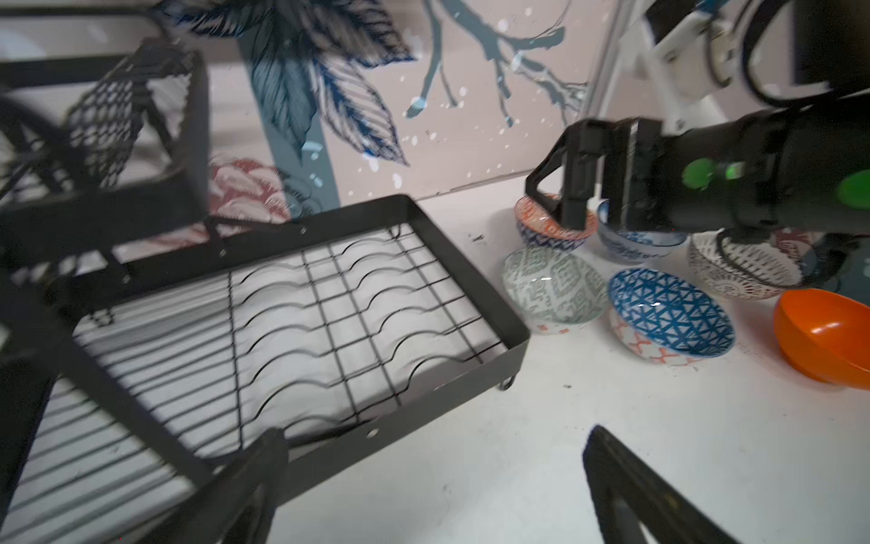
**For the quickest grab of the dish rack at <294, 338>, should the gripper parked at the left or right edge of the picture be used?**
Left

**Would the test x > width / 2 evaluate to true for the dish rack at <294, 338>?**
No

